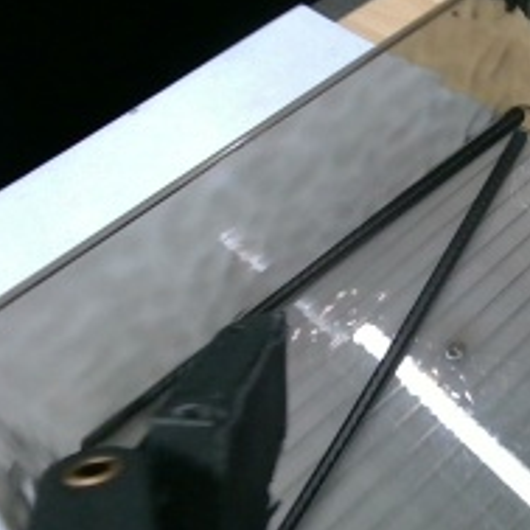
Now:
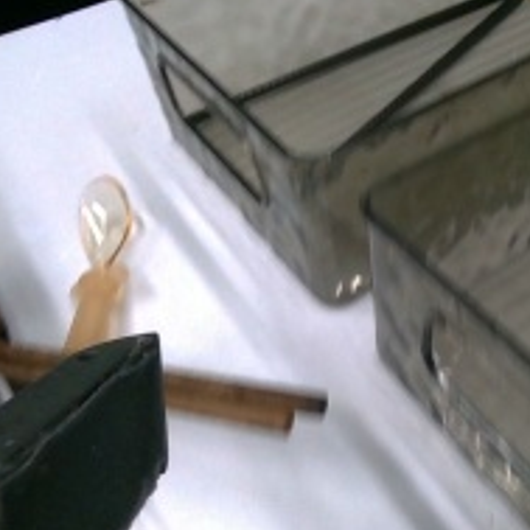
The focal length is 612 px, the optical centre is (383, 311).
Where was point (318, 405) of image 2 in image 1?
out of view
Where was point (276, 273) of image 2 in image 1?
out of view
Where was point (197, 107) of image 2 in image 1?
hidden
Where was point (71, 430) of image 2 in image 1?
on the gripper
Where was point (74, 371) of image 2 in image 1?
on the gripper
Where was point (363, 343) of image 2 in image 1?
out of view
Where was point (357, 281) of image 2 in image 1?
out of view
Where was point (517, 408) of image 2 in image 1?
out of view
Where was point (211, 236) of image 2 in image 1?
out of view
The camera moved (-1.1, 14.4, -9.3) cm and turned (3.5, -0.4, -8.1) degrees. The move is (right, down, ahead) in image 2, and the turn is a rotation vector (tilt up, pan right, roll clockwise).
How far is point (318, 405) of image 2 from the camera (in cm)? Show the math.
In image 1: out of view, so can't triangulate
Depth: about 17.9 cm
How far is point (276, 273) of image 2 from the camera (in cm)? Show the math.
In image 1: out of view, so can't triangulate
Depth: about 25.9 cm
